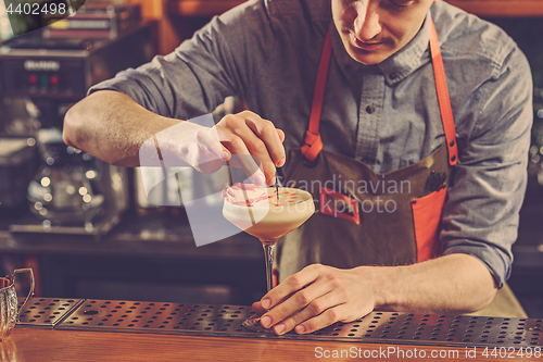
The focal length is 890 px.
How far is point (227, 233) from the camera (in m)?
1.780
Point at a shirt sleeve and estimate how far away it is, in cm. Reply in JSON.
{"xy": [491, 170], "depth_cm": 128.4}
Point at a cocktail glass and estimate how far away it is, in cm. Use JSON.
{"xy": [270, 224], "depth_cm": 111.9}
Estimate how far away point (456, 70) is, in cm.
130.6
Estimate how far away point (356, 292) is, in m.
1.109
